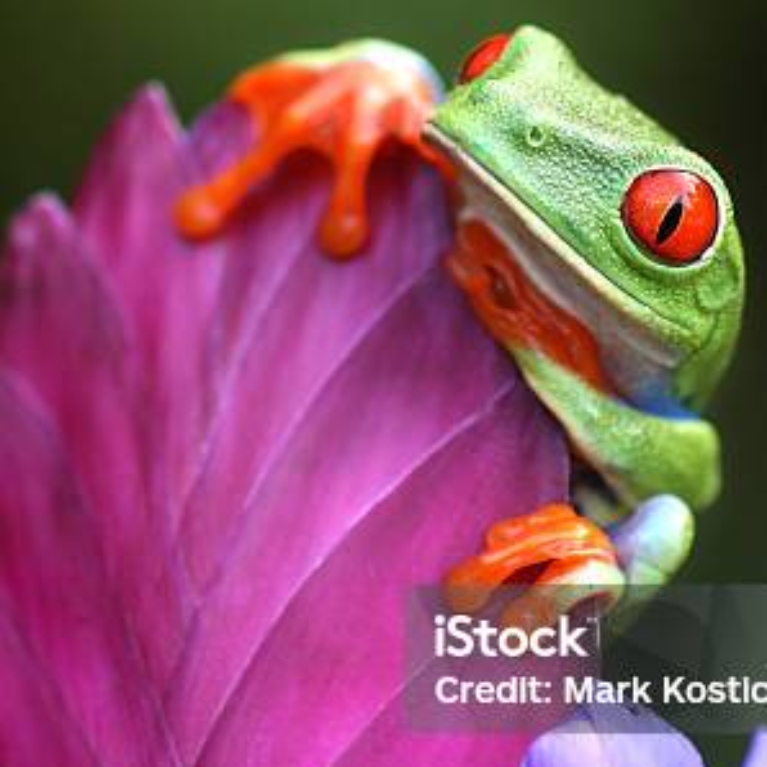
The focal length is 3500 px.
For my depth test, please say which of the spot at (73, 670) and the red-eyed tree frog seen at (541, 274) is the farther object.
red-eyed tree frog seen at (541, 274)

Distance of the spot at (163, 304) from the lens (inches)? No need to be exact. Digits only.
8

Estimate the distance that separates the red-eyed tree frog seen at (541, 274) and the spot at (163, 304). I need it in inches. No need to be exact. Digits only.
1

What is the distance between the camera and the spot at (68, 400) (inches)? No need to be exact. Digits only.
7

